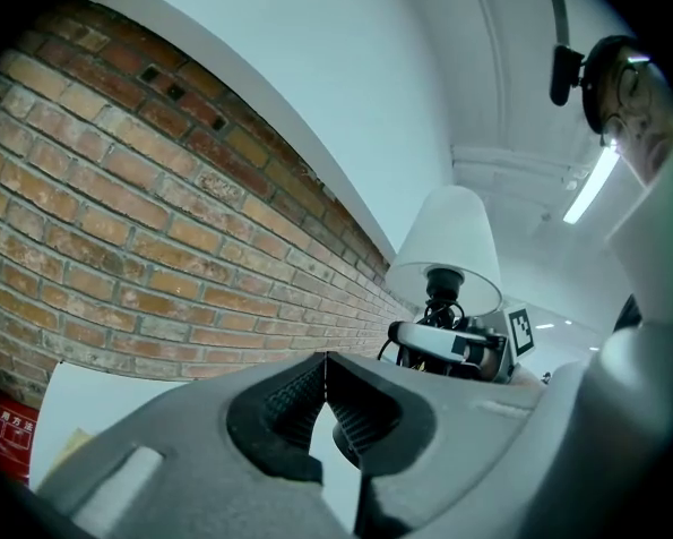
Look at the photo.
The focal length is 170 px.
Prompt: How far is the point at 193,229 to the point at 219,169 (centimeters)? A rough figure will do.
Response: Approximately 14 centimeters

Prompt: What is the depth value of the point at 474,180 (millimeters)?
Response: Approximately 1762 millimeters

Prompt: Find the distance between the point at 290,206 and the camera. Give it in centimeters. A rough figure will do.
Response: Approximately 45 centimeters

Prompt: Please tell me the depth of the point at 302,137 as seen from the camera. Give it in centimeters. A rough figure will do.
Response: Approximately 31 centimeters

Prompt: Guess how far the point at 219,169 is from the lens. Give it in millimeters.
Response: Approximately 292 millimeters

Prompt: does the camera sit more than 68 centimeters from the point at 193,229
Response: No

